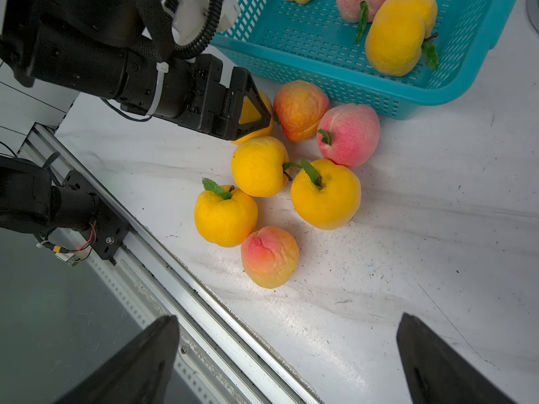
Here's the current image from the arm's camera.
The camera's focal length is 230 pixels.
sideways and vertical correction to aim the gripper at the pink-orange peach seen at column 301, row 103?
(a) right: 0.01 m and down: 0.06 m
(b) right: 0.01 m and up: 0.06 m
(b) right: 0.01 m and up: 0.06 m
sideways and vertical correction to aim the gripper at the turquoise basket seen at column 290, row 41?
(a) right: 0.00 m and up: 0.13 m
(b) right: 0.00 m and down: 0.13 m
(a) right: 0.00 m and up: 0.13 m
How far is the pink peach seen at column 269, row 248 from the end effector fingertips?
(a) 0.07 m
(b) 0.34 m
(c) 0.16 m
(d) 0.03 m
(c) 0.16 m
What's the remaining forward stroke to the pink-orange peach seen at column 301, row 103?
(a) 0.15 m
(b) 0.24 m
(b) 0.24 m
From the tips of the fingers, how far forward along the approach axis is the turquoise basket?
(a) 0.20 m
(b) 0.05 m
(c) 0.39 m
(d) 0.10 m
(c) 0.39 m
